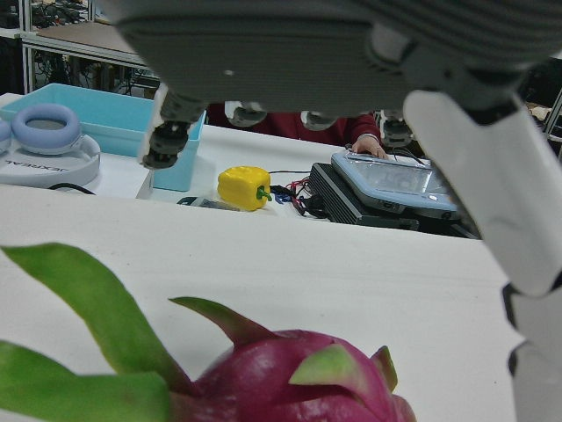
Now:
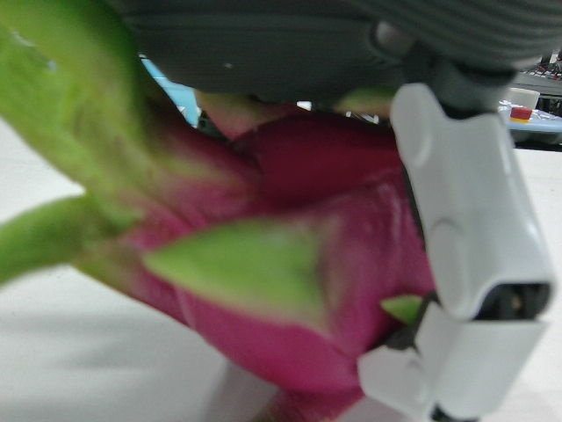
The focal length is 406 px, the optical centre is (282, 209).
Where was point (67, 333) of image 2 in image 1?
out of view
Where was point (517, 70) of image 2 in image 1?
on the gripper
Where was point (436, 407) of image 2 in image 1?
out of view
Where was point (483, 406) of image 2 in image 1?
out of view
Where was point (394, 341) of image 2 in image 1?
on the gripper
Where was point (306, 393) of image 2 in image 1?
out of view
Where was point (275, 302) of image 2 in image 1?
out of view
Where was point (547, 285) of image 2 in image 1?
out of view
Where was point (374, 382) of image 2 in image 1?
out of view
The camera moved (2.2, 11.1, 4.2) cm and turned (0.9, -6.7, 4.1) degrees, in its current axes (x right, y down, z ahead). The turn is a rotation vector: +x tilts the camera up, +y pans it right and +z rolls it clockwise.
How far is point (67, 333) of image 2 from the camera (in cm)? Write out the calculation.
In image 1: out of view, so can't triangulate
Estimated depth ≈ 17.7 cm
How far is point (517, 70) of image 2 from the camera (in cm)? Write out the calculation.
In image 1: it moves with the camera, so can't triangulate
Estimated depth ≈ 7.3 cm
